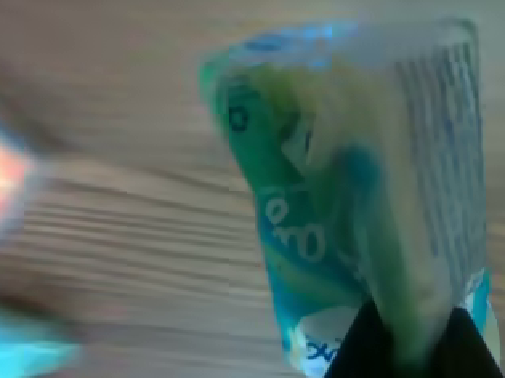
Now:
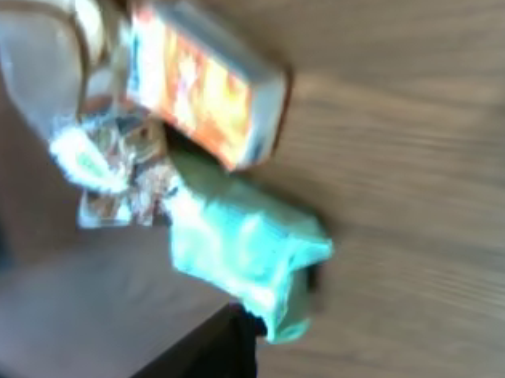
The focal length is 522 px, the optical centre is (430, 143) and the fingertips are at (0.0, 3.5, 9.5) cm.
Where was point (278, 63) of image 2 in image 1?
[29, 135]
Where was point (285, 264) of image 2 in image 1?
out of view
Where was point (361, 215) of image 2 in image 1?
[110, 312]
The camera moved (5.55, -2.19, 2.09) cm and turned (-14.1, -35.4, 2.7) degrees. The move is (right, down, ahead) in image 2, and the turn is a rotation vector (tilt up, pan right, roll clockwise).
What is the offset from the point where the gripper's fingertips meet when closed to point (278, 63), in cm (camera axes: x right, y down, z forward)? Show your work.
Same point in image 1: (29, 135)
Lens distortion: small
With the camera's turn undone = (29, 135) rotated by (14.1, 35.4, -2.7) degrees = (404, 24)
Disparity in x = 404 - 278 = 126 px
Pixels from centre = 404 - 430 = -26 px
Depth = (focal length * move right - pixels from centre * move ahead) / disparity = (522 * 5.55 - (-26) * 2.09) / 126 = (2897.1 - (-54.34)) / 126 = 2951.44 / 126 = 23.4 cm
Right of the camera = (x - centre x) * depth / focal length = (278 - 430) * 23.4 / 522 = -6.8 cm
Down from the camera = (y - centre y) * depth / focal length = (63 - 143) * 23.4 / 522 = -3.6 cm
From the fingertips = (right, down, depth) - fingertips = (-6.8, -3.6, 23.4) - (0.0, 3.5, 9.5) = (-6.8, -7.1, 13.9) cm
If I closed now, would that point be between the fingertips? no
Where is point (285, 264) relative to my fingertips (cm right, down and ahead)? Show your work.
Same point in image 1: out of view, so can't triangulate
Estimated depth ~ 24.4 cm
Right of the camera = (x - centre x) * depth / focal length = (285 - 430) * 24.4 / 522 = -6.8 cm
Down from the camera = (y - centre y) * depth / focal length = (264 - 143) * 24.4 / 522 = 5.7 cm
From the fingertips = (right, down, depth) - fingertips = (-6.8, 5.7, 24.4) - (0.0, 3.5, 9.5) = (-6.8, 2.2, 14.9) cm
If I closed now, would that point be between the fingertips? no
